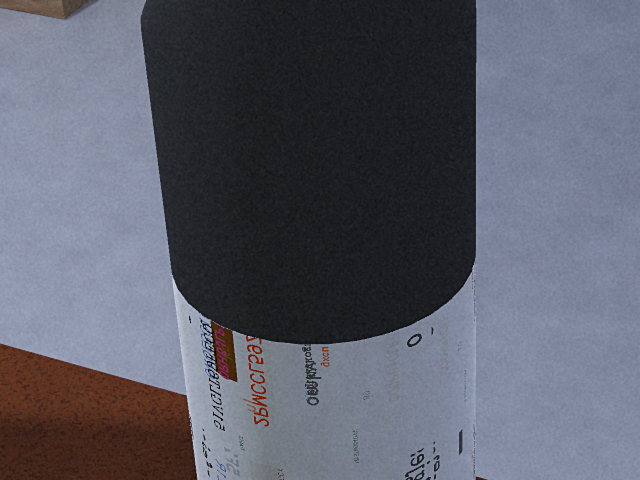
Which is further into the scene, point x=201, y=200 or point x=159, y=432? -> Point x=159, y=432, it's more distant.
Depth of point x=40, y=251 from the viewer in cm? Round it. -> Around 188 centimeters.
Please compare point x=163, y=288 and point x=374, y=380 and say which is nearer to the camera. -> Point x=374, y=380.
